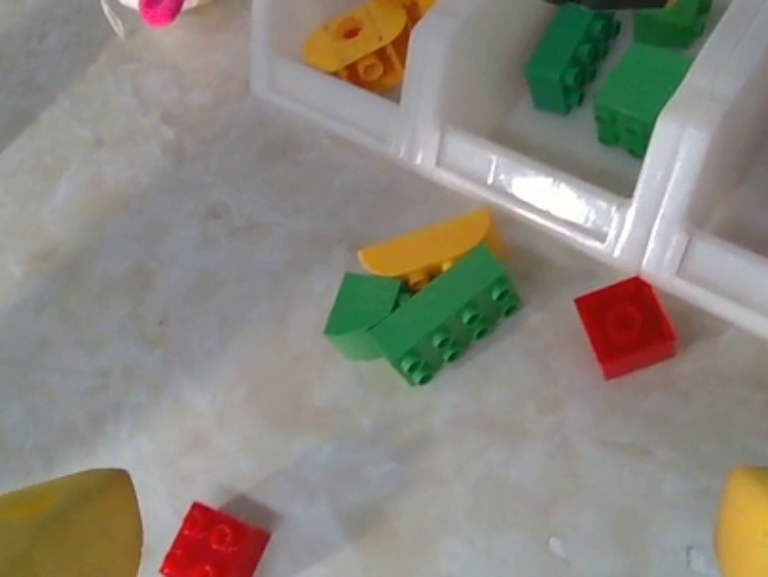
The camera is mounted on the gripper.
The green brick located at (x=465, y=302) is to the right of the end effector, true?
yep
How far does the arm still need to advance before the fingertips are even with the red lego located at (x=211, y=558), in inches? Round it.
6
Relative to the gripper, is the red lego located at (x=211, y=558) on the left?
yep
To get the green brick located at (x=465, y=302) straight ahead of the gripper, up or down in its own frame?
down
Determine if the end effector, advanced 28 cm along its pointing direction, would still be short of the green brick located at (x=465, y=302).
nope
